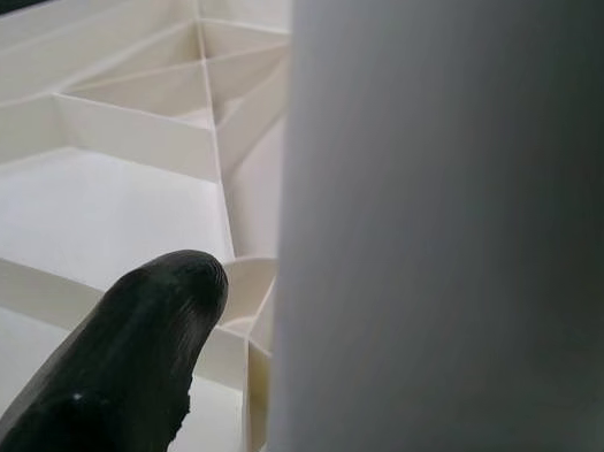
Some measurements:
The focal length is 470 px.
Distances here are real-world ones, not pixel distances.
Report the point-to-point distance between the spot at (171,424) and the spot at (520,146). 3.2 inches or so.
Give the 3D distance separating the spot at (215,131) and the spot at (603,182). Straight line: 7.5 inches.
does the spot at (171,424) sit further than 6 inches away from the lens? No.
